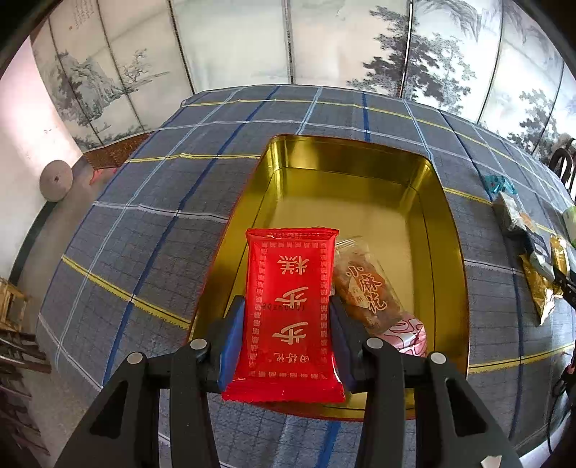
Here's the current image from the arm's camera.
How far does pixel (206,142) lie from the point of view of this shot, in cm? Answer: 31.6 centimetres
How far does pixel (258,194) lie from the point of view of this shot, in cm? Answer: 20.6 centimetres
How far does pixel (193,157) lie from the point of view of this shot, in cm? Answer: 29.4 centimetres
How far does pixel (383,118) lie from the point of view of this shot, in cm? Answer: 33.6 centimetres
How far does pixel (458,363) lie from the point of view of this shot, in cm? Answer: 9.6 centimetres
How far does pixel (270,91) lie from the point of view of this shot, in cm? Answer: 42.7 centimetres
